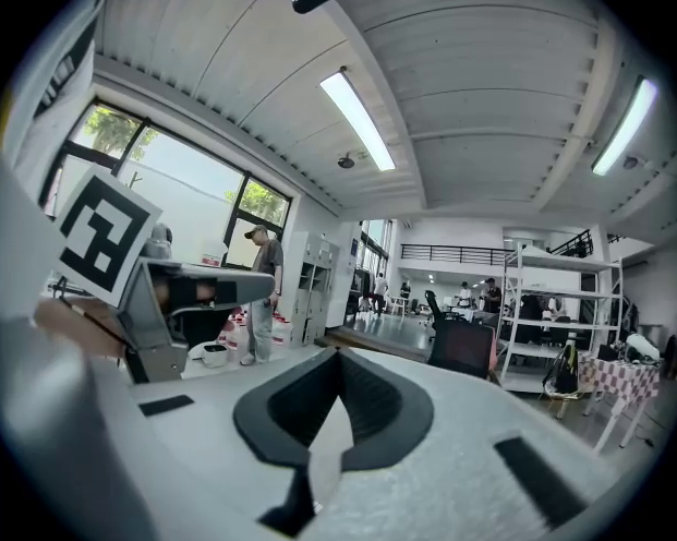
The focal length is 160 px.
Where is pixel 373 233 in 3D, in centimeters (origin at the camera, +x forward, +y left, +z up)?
(486.0, -106.2, 111.1)

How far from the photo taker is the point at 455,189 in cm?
211.4

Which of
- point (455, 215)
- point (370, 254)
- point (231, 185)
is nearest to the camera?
point (231, 185)

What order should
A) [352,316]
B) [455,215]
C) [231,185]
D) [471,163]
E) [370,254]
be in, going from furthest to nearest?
[370,254] > [352,316] > [455,215] > [231,185] > [471,163]

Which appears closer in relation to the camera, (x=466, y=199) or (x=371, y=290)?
(x=466, y=199)

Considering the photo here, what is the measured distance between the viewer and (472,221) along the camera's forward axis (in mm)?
3985

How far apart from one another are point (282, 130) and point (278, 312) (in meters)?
2.60

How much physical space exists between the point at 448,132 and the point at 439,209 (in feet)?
4.98

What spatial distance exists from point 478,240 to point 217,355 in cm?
610.2

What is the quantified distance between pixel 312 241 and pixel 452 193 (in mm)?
2451

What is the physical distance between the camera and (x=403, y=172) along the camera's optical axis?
2.12m

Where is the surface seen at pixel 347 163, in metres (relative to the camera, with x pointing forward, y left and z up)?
(1.662, -0.101, 1.221)

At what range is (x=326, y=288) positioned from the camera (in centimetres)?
282.9

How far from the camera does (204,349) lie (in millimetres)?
1332

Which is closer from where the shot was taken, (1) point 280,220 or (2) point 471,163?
(2) point 471,163

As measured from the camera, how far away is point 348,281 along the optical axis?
346.5cm

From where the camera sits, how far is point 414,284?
5323 millimetres

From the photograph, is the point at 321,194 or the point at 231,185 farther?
the point at 321,194

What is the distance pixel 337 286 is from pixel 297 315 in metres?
1.05

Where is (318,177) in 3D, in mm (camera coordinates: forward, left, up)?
(2632, 343, 1637)

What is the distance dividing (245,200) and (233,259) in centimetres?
94.2

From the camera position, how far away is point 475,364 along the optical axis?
97.1 cm

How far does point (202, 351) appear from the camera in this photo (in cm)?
135.4
